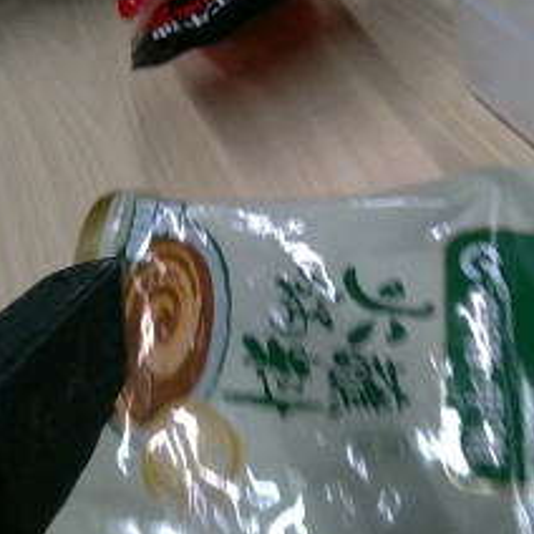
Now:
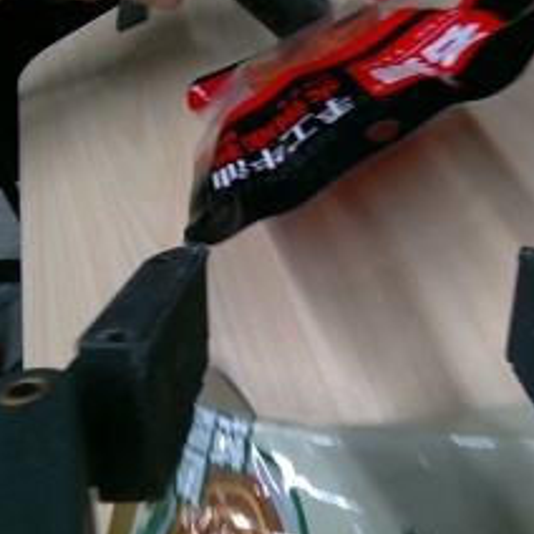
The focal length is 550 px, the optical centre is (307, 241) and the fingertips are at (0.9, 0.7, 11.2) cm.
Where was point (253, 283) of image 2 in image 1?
[180, 139]
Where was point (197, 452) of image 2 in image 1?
[142, 228]
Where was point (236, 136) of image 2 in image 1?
[170, 9]
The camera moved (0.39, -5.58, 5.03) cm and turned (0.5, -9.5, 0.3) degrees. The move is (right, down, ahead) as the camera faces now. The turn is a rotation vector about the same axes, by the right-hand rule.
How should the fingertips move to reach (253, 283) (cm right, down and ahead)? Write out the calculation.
Same point in image 1: (180, 139)
Lens distortion: small
Corrected for the turn = (180, 139) rotated by (-0.5, 9.5, -0.3) degrees = (273, 147)
Shift in y = 147 − 283 = -136 px
Pixels from centre = 147 − 241 = -94 px
Depth = (focal length × move down − pixels from centre × move ahead) / shift = (550 × (-5.58) − (-94) × 5.03) / (-136) = (-3069 − (-472.82)) / (-136) = -2596.18 / (-136) = 19.1 cm
Right of the camera = (x − centre x) × depth / focal length = (253 − 307) × 19.1 / 550 = -1.9 cm
Down from the camera = (y − centre y) × depth / focal length = (283 − 241) × 19.1 / 550 = 1.5 cm
Offset = (right, down, depth) − fingertips = (-1.9, 1.5, 19.1) − (0.9, 0.7, 11.2) = (-2.8, 0.8, 7.9) cm
Between the fingers? no
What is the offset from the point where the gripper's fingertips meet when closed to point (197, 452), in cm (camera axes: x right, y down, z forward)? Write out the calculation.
Same point in image 1: (142, 228)
Lens distortion: small
Corrected for the turn = (142, 228) rotated by (-0.5, 9.5, -0.3) degrees = (237, 234)
Shift in y = 234 − 452 = -218 px
Pixels from centre = 234 − 241 = -7 px
Depth = (focal length × move down − pixels from centre × move ahead) / shift = (550 × (-5.58) − (-7) × 5.03) / (-218) = (-3069 − (-35.21)) / (-218) = -3033.79 / (-218) = 13.9 cm
Right of the camera = (x − centre x) × depth / focal length = (197 − 307) × 13.9 / 550 = -2.8 cm
Down from the camera = (y − centre y) × depth / focal length = (452 − 241) × 13.9 / 550 = 5.3 cm
Offset = (right, down, depth) − fingertips = (-2.8, 5.3, 13.9) − (0.9, 0.7, 11.2) = (-3.7, 4.6, 2.7) cm
Between the fingers? no
